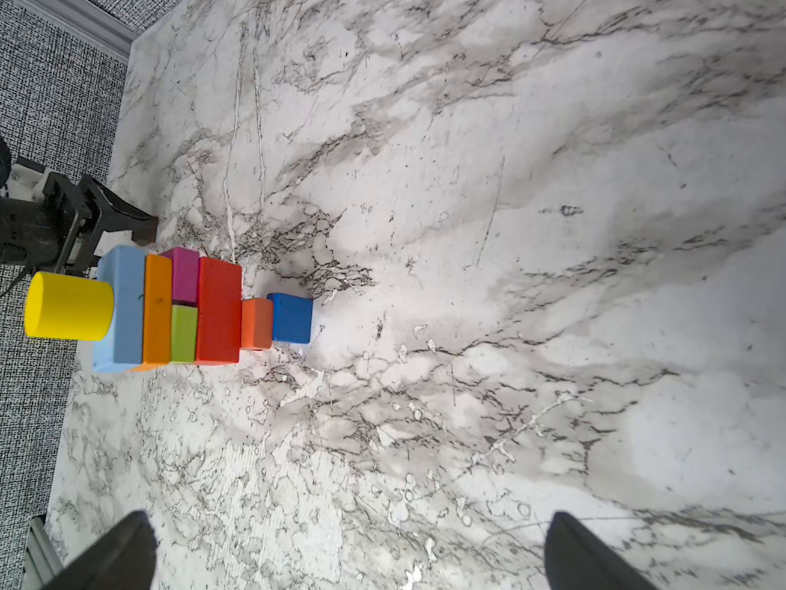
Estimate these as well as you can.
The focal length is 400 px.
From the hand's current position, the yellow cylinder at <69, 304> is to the left.
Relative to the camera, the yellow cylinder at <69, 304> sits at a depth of 19.3 cm.
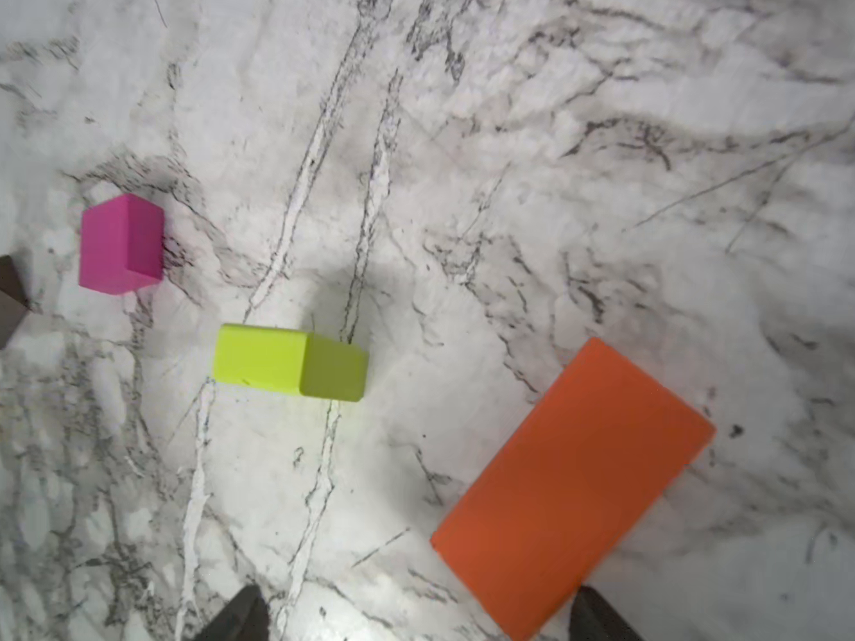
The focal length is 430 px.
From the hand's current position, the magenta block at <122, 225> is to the left.
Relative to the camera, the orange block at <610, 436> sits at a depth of 9.0 cm.
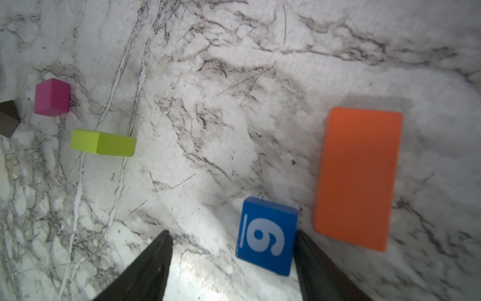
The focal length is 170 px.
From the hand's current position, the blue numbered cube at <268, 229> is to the right.
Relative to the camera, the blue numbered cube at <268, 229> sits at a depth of 8.9 cm.
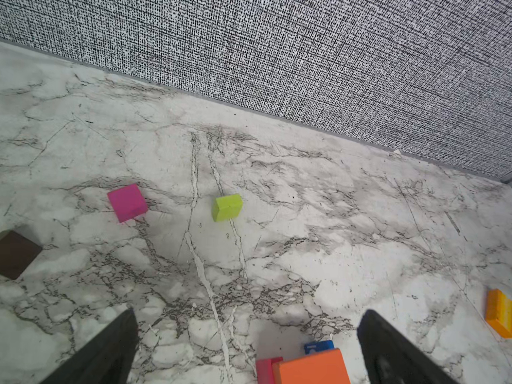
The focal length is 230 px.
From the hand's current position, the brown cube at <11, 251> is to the left.
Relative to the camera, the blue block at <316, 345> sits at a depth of 21.4 cm.
